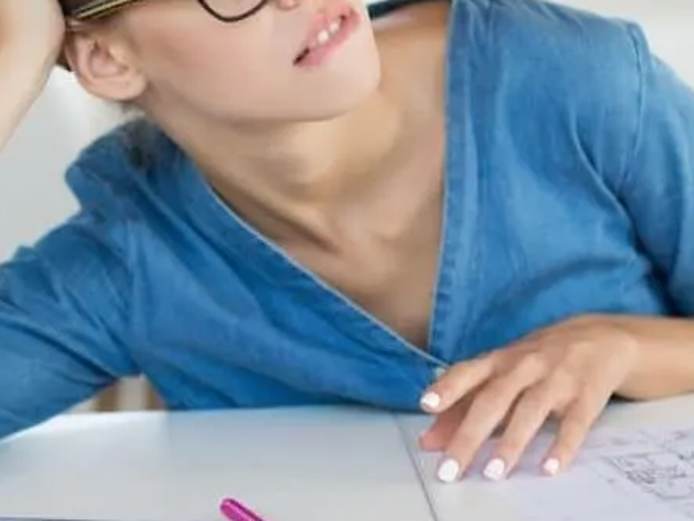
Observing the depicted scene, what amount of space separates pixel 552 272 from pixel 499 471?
0.32 meters

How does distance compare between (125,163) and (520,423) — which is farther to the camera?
(125,163)

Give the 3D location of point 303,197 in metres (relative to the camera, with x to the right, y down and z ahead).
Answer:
(-0.03, -0.05, 1.30)

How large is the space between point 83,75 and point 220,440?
30 centimetres

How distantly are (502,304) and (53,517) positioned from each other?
17.3 inches

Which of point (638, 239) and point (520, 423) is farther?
point (638, 239)

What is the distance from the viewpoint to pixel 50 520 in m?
0.93

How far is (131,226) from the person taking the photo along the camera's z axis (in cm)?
130

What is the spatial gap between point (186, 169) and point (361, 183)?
132 mm

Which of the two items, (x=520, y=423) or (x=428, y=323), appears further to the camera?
(x=428, y=323)

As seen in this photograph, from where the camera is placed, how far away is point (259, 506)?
96 centimetres

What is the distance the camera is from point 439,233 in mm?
1286

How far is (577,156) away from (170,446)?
0.37m

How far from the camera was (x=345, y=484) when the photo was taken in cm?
101

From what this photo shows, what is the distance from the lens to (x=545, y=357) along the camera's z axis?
43.7 inches

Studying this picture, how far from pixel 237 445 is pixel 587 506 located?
0.29 meters

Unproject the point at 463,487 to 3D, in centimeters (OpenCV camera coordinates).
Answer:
(7, 13, 98)

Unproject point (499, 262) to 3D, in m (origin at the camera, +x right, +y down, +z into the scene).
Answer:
(0.11, 0.00, 1.28)

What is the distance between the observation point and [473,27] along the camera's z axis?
1282 millimetres

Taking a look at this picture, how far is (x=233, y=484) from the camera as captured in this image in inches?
40.1

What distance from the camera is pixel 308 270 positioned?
50.3 inches
